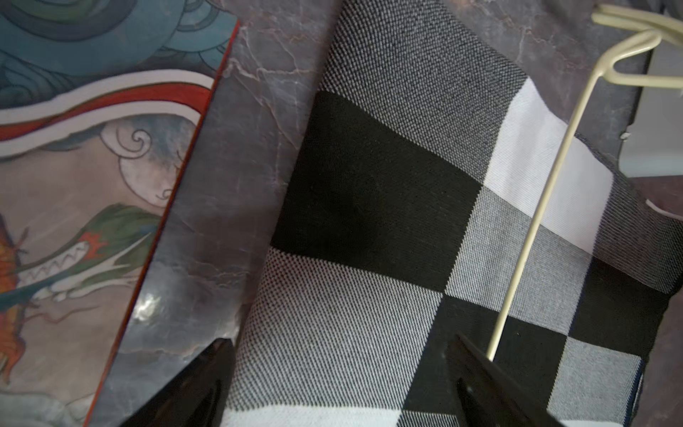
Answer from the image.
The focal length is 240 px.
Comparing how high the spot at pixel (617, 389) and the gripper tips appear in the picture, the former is lower.
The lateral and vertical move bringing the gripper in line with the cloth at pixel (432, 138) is 5.8 cm to the right and 5.9 cm up.
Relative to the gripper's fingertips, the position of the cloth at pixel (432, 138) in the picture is higher.
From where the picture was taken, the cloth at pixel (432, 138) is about 14.7 cm away.
